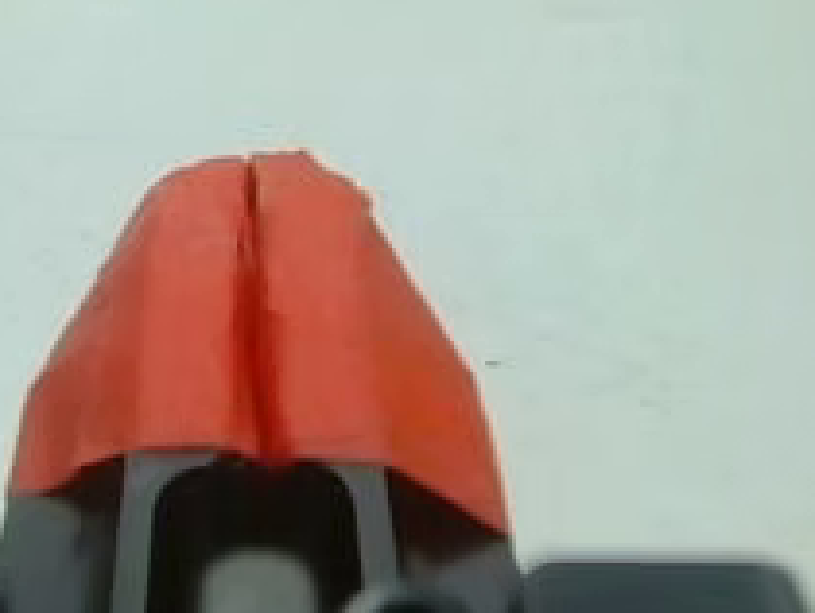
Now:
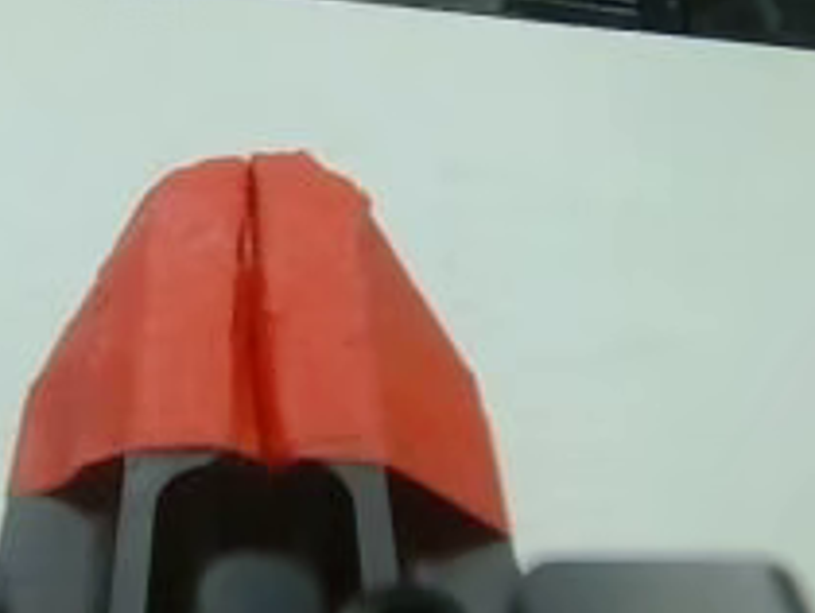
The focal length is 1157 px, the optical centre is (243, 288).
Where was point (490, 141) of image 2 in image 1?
[734, 44]
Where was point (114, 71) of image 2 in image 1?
out of view
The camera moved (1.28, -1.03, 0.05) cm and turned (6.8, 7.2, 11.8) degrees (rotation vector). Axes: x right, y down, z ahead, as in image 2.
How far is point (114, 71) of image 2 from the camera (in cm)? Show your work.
Match in image 1: out of view, so can't triangulate
Depth by eye ≈ 52.6 cm
